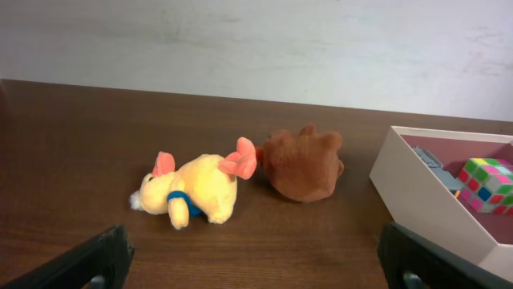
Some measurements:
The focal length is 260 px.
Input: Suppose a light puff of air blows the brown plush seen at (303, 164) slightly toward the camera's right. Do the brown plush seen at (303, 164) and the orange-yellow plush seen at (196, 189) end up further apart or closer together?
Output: Further apart.
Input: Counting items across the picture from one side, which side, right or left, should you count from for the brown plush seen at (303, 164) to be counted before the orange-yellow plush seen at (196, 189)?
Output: Right.
